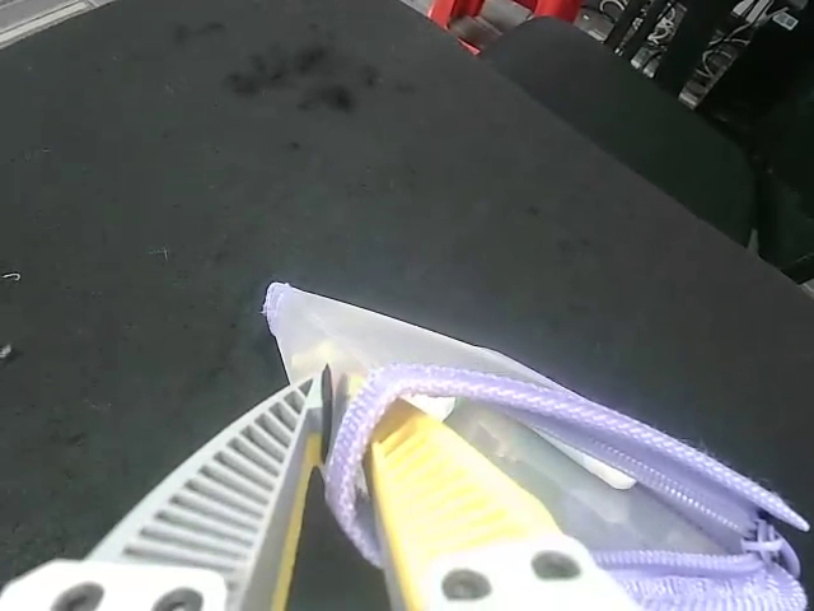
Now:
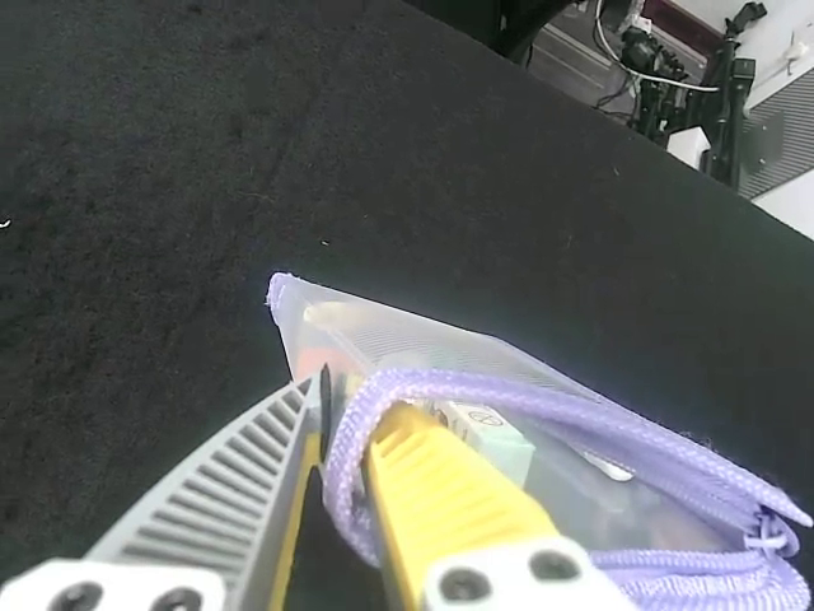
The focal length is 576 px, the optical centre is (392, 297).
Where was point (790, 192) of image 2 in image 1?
out of view
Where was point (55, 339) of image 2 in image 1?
hidden
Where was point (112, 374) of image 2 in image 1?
hidden
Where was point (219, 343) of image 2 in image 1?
hidden
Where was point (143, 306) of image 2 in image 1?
hidden
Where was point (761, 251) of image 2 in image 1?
out of view
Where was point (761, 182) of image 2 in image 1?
out of view
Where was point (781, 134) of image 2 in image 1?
out of view
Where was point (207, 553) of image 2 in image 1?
on the gripper
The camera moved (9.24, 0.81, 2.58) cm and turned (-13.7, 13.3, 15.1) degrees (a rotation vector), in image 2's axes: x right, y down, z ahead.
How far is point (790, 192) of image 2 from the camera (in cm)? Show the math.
Match in image 1: out of view, so can't triangulate
Depth ≈ 65.0 cm
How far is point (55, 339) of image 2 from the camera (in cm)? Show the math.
Match in image 1: hidden, so can't triangulate
Depth ≈ 25.6 cm
